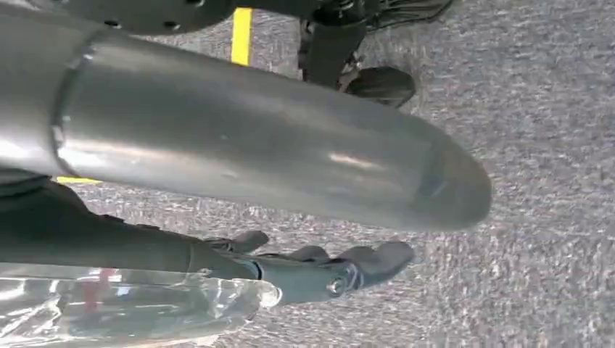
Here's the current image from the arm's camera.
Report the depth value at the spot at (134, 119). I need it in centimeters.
4.8 cm
